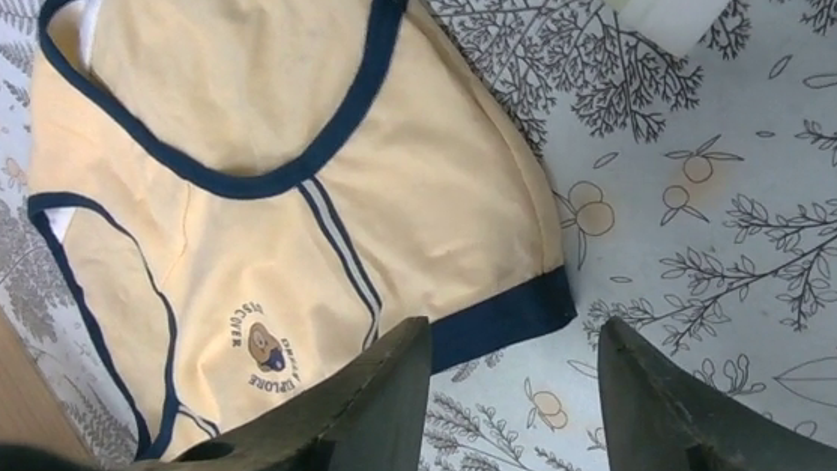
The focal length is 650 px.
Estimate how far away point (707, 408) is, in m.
0.090
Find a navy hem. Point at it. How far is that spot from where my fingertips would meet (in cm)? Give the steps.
Where the fingertips would meet: at (512, 328), depth ≈ 14.9 cm
Navy hem: at (529, 309), depth ≈ 18.5 cm
Ahead = object depth - fingertip depth = 18.5 - 14.9 = 3.6 cm
Right of the fingertips ≈ 0.5 cm
Down from the fingertips ≈ -0.1 cm
Total distance = sqrt(ahead^2 + right^2 + down^2) = sqrt(3.6^2 + 0.5^2 + (-0.1)^2) = 3.6 cm
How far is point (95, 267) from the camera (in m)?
0.317
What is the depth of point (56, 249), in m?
0.328
